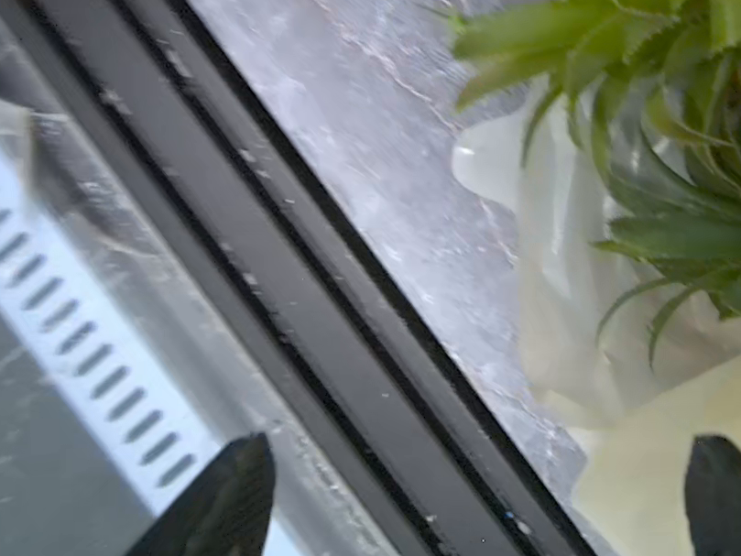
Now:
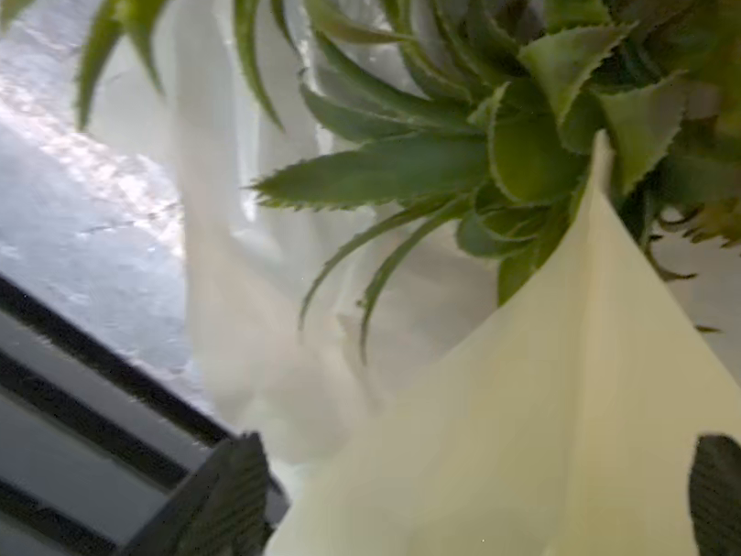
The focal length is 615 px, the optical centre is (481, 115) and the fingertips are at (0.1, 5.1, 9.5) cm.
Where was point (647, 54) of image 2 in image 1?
out of view
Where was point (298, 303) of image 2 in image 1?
[590, 330]
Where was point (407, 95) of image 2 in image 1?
[692, 186]
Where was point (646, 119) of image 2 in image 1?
out of view
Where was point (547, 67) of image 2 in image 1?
out of view
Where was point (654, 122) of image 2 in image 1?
out of view
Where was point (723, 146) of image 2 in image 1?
out of view
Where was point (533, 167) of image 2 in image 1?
out of view
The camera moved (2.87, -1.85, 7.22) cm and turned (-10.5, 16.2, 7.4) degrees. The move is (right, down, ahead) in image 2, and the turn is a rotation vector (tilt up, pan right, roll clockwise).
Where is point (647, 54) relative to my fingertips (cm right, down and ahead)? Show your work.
In image 1: out of view, so can't triangulate
Estimated depth ~ 15.3 cm
Right of the camera = (x - centre x) * depth / focal length = (647 - 481) * 15.3 / 615 = 4.1 cm
Down from the camera = (y - centre y) * depth / focal length = (54 - 115) * 15.3 / 615 = -1.5 cm
From the fingertips = (right, down, depth) - fingertips = (4.1, -1.5, 15.3) - (0.1, 5.1, 9.5) = (4.0, -6.6, 5.8) cm
Would closing now pinch that exact spot? no
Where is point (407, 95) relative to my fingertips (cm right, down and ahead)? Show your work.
In image 1: (692, 186)
Lens distortion: small
With the camera's turn undone = (692, 186) rotated by (10.5, -16.2, -7.4) degrees = (510, 56)
Disparity in x = 510 - 407 = 103 px
Pixels from centre = 510 - 481 = 29 px
Depth = (focal length * move right - pixels from centre * move ahead) / disparity = (615 * 2.87 - 29 * 7.22) / 103 = (1765.05 - 209.38) / 103 = 1555.67 / 103 = 15.1 cm
Right of the camera = (x - centre x) * depth / focal length = (407 - 481) * 15.1 / 615 = -1.8 cm
Down from the camera = (y - centre y) * depth / focal length = (95 - 115) * 15.1 / 615 = -0.5 cm
From the fingertips = (right, down, depth) - fingertips = (-1.8, -0.5, 15.1) - (0.1, 5.1, 9.5) = (-1.9, -5.6, 5.6) cm
Would closing now pinch that exact spot? no
